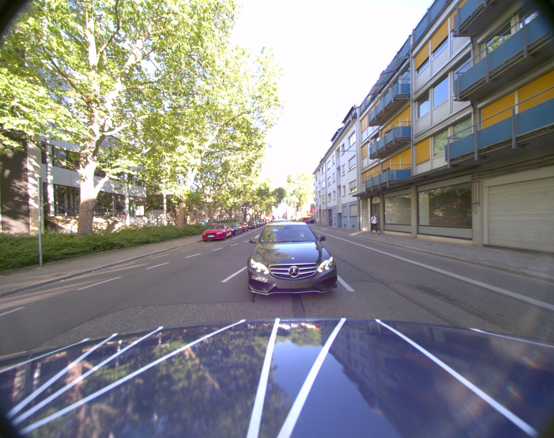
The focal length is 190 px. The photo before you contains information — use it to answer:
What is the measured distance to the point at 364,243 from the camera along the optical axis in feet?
41.5

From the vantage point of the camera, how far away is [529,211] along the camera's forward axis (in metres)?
6.84

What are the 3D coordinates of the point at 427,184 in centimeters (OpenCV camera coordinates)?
(882, -214, 1151)

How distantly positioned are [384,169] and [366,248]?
8.99m

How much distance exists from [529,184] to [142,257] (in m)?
16.1

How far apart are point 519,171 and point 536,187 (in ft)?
2.65

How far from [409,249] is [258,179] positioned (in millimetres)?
29261

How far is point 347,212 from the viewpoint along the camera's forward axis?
984 inches

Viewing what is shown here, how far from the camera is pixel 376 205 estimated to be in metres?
17.6

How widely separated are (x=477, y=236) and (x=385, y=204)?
794cm

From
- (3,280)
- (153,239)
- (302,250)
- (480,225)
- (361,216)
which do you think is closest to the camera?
(302,250)

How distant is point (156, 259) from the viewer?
939cm

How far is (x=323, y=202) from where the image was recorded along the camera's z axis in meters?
38.5

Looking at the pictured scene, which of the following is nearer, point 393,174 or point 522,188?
point 522,188

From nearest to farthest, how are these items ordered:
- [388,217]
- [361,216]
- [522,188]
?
[522,188] < [388,217] < [361,216]

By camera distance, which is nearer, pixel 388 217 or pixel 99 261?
pixel 99 261

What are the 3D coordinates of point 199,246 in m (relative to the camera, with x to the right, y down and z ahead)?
(-5.63, 1.78, 13.97)

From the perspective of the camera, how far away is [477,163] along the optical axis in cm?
708

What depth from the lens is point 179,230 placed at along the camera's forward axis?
688 inches

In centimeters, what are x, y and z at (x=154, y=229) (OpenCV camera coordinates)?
(-990, 66, 1557)

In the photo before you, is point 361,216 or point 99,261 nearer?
point 99,261

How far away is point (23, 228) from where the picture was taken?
499 inches

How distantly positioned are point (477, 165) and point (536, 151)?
162 centimetres
